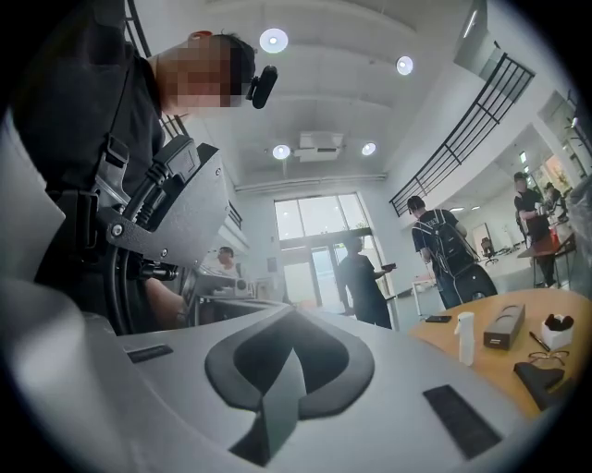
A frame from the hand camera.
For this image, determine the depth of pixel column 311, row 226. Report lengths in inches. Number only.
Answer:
251.1
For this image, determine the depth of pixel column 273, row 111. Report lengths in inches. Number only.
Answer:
161.6
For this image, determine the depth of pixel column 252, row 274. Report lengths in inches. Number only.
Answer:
203.1
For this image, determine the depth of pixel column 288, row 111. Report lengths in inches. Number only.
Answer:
165.5
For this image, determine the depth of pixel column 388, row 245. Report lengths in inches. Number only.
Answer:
227.9
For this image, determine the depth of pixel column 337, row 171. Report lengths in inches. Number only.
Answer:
275.8
